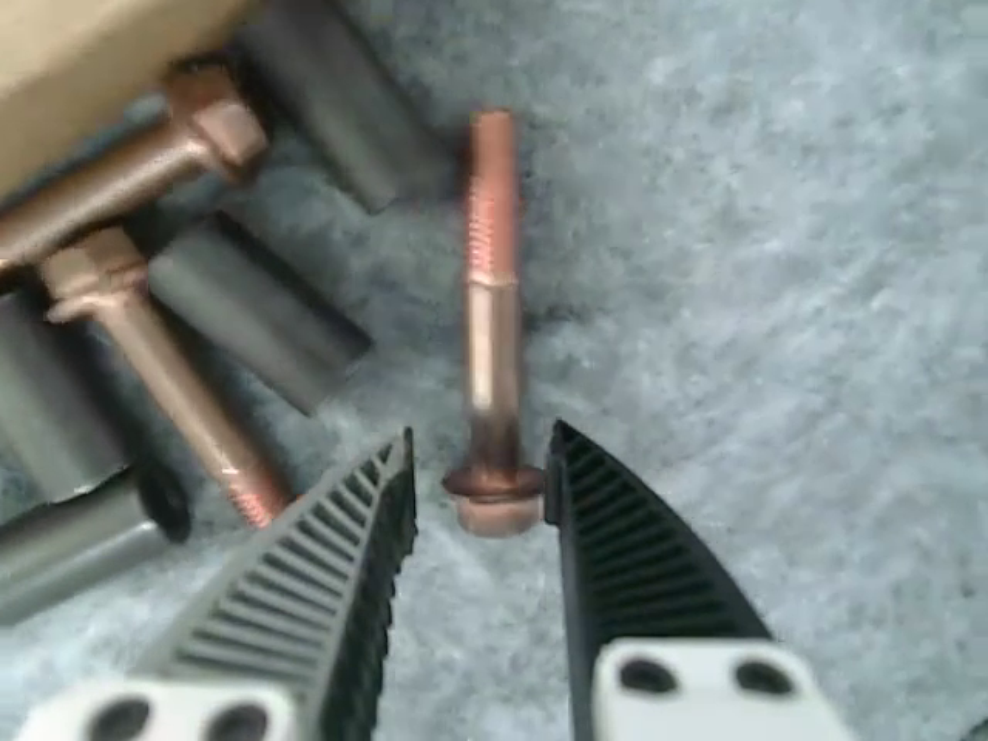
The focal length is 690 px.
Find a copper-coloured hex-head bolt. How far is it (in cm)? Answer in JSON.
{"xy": [94, 278], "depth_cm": 11.9}
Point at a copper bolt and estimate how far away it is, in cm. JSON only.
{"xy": [207, 131], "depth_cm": 11.4}
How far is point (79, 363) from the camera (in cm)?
12.8
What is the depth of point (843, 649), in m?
0.143
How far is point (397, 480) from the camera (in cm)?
11.2
